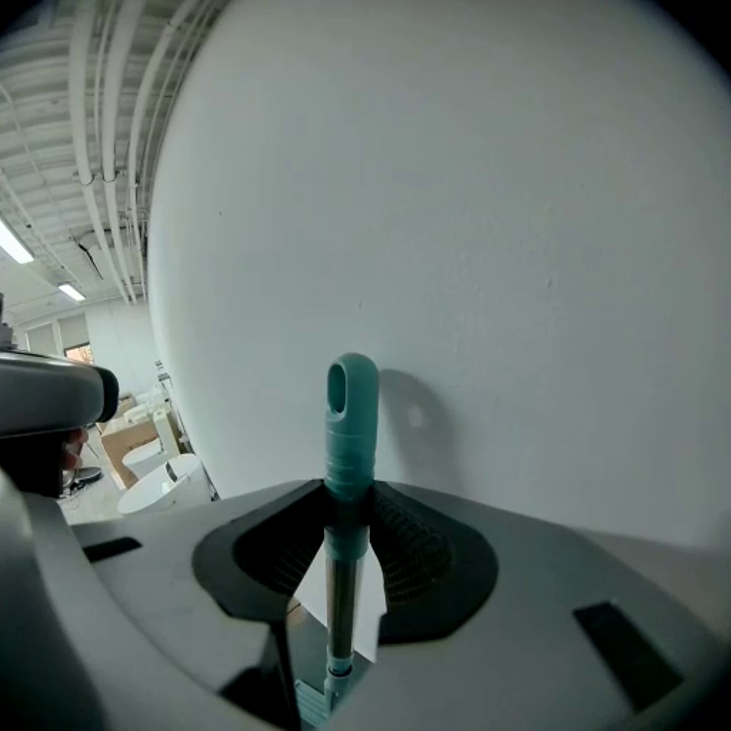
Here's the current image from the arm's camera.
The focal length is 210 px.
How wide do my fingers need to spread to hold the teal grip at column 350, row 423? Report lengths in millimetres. About 23mm.
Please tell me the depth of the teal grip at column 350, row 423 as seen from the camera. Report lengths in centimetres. About 9.4cm.
